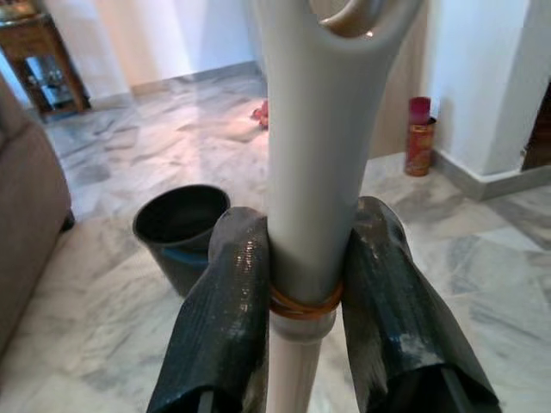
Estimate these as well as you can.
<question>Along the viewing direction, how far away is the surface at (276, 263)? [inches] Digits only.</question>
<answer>3.3</answer>
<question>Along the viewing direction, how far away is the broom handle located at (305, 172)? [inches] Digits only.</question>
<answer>2.7</answer>
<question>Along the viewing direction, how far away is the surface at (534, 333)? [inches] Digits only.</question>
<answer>34.4</answer>
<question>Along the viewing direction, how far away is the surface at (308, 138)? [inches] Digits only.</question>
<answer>2.5</answer>
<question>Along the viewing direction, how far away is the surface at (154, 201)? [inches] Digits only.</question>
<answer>43.2</answer>
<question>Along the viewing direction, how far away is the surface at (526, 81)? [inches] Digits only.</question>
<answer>39.9</answer>
